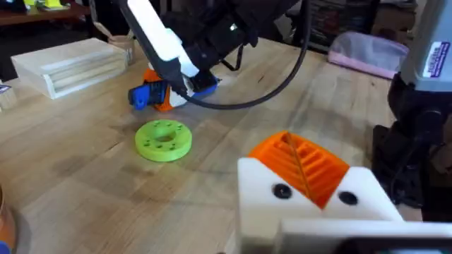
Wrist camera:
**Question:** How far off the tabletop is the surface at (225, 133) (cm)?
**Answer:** Its height is 0.0 cm.

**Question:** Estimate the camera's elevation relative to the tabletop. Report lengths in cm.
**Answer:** The camera is at 28.2 cm.

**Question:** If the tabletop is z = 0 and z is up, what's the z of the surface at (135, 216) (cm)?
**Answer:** Its height is 0.0 cm.

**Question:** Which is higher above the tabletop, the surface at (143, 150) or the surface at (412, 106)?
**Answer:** It's the surface at (412, 106).

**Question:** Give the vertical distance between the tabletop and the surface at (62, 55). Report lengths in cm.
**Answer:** It's 5.1 cm up.

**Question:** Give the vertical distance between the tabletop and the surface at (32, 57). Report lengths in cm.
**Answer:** Its height is 5.1 cm.

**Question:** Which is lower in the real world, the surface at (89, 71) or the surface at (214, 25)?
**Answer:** It's the surface at (89, 71).

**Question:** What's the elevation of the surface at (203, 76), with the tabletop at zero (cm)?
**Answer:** Its height is 8.9 cm.

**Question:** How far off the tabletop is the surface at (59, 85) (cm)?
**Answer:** Its height is 1.8 cm.

